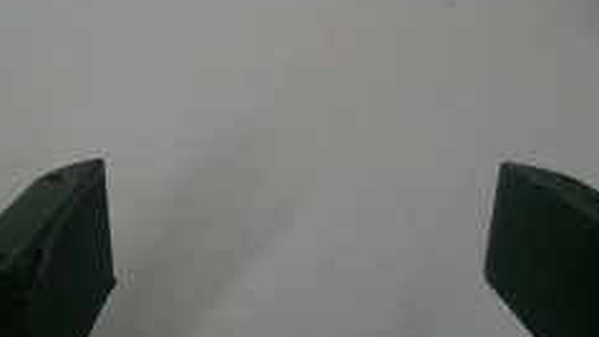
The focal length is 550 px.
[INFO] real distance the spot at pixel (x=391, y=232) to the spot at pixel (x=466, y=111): 6 cm
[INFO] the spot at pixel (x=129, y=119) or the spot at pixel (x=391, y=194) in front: The spot at pixel (x=129, y=119)
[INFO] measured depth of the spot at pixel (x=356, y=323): 16 cm
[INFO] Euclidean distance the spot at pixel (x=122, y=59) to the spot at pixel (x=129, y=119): 2 cm
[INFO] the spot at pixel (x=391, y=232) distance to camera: 17 cm
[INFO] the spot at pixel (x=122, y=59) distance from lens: 16 cm
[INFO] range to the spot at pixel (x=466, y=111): 21 cm
